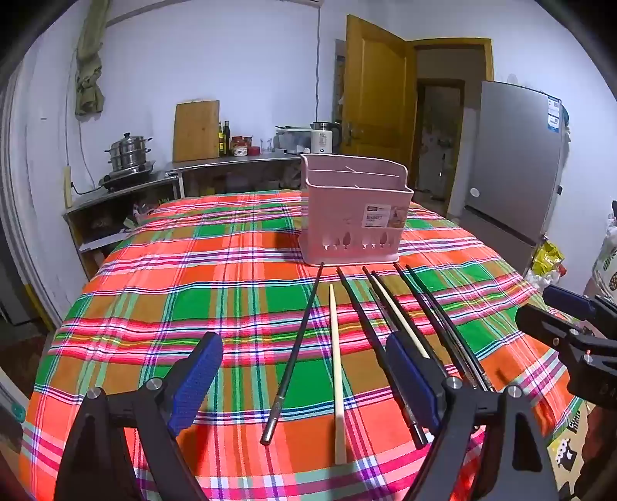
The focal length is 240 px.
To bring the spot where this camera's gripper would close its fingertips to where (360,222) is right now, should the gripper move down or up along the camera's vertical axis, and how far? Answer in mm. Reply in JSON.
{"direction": "up", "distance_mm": 96}

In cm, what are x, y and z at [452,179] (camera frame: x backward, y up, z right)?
(-257.6, 120.9, 196.5)

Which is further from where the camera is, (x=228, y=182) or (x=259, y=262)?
(x=228, y=182)

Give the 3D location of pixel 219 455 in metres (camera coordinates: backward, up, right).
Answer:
(-0.116, -0.126, -0.058)

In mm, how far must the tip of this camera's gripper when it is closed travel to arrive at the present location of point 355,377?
86

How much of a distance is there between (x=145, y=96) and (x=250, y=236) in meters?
1.63

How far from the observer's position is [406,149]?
185.9 centimetres

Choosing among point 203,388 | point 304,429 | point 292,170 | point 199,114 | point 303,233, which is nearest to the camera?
point 203,388

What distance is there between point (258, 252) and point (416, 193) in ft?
12.11

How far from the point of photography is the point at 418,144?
2929mm

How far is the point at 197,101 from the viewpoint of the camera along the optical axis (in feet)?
3.97

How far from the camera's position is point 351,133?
1523 millimetres

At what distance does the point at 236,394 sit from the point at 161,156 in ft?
5.67

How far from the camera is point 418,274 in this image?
0.31 meters

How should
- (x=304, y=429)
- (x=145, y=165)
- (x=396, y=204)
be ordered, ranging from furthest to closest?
(x=145, y=165), (x=396, y=204), (x=304, y=429)

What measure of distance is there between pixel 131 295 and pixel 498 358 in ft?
1.43

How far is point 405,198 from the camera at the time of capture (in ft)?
0.95

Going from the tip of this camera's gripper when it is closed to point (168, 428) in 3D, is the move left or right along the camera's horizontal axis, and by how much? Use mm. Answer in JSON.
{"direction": "left", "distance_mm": 39}

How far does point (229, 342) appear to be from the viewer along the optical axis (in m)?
0.20

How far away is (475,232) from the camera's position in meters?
1.05

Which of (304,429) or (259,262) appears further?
(259,262)

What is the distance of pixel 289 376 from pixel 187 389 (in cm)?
12.5

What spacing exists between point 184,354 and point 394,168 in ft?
1.21

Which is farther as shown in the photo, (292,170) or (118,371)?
(292,170)

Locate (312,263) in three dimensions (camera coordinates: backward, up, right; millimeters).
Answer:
(-324, 8, 10)

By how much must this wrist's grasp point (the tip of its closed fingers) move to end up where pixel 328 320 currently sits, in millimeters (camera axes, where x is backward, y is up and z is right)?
(-107, -17, 24)

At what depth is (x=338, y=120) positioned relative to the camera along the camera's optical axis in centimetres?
168.3
